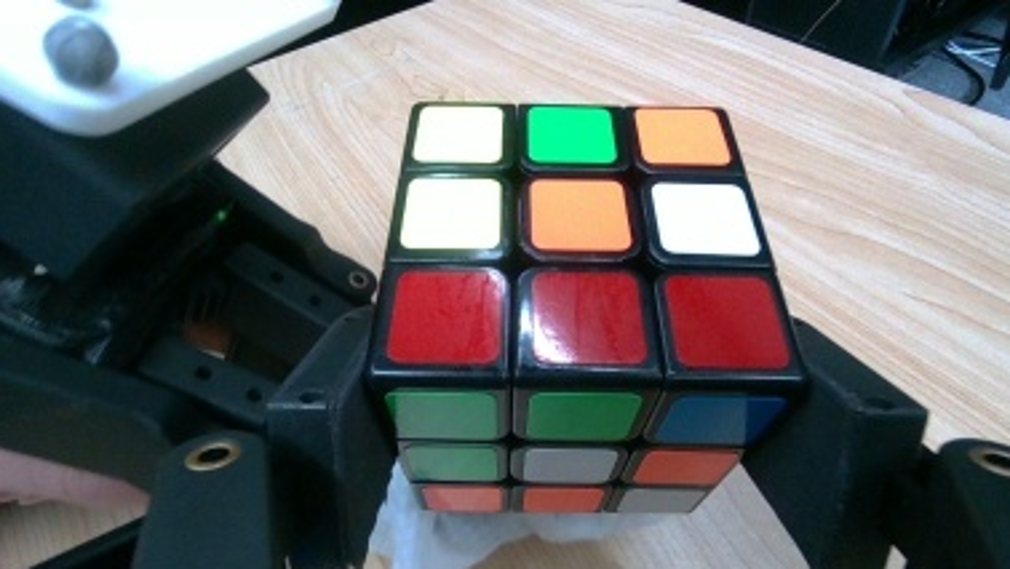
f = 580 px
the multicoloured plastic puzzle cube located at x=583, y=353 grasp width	1.9 inches
